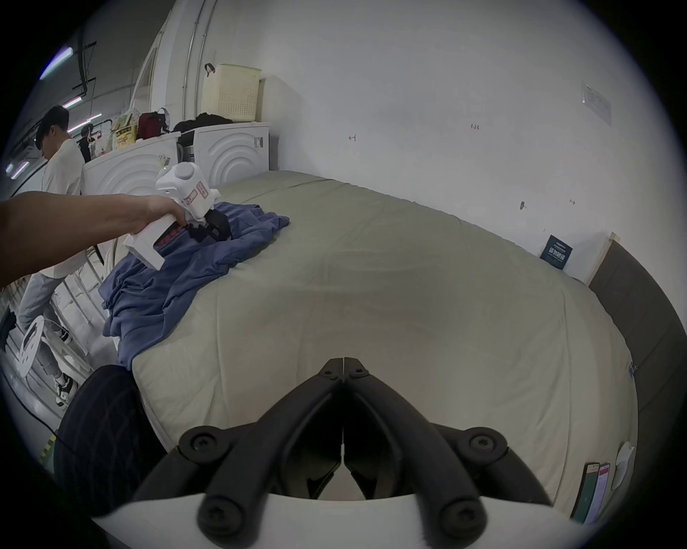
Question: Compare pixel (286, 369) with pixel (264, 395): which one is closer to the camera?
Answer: pixel (264, 395)

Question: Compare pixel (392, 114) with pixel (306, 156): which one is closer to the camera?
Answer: pixel (392, 114)

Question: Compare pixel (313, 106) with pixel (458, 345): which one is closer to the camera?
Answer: pixel (458, 345)

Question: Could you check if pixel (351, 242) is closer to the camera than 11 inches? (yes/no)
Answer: No

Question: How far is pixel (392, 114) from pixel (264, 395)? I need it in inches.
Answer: 47.3

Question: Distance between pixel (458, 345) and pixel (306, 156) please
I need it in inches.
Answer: 54.1

